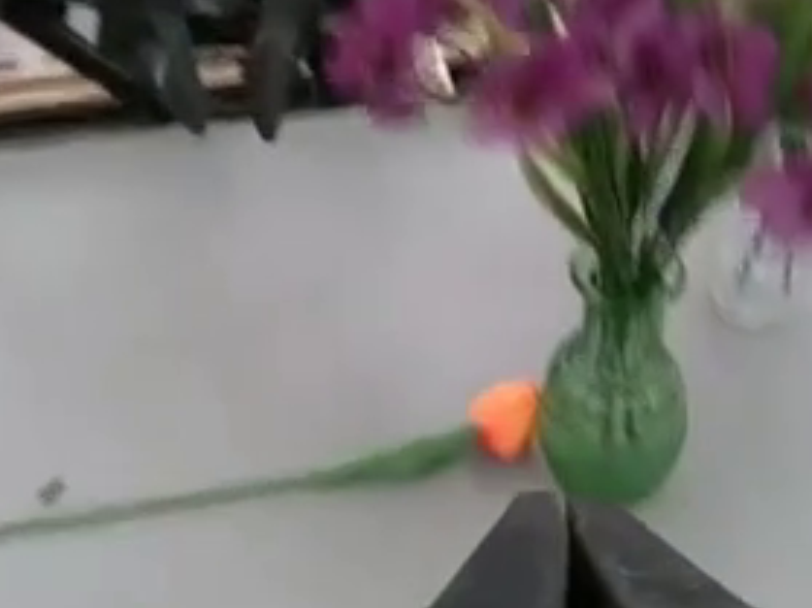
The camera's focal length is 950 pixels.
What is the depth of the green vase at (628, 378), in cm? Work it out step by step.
True span ≈ 6.3 cm
Edge pixels: (548, 378), (682, 378)
Span in pixels = 682 - 548 = 134 px
Depth = focal length × true span / span in pixels = 950 × 6.3 / 134 = 44.7 cm
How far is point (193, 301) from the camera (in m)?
0.618
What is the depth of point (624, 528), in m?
0.093
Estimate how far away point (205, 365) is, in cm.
57.2
